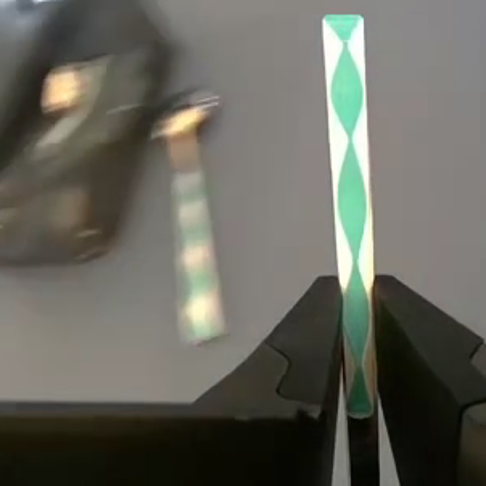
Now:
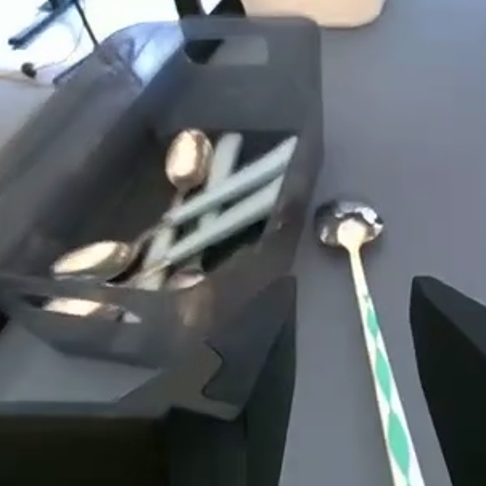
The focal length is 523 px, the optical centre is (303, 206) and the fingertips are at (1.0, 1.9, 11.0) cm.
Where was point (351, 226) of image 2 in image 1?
[183, 115]
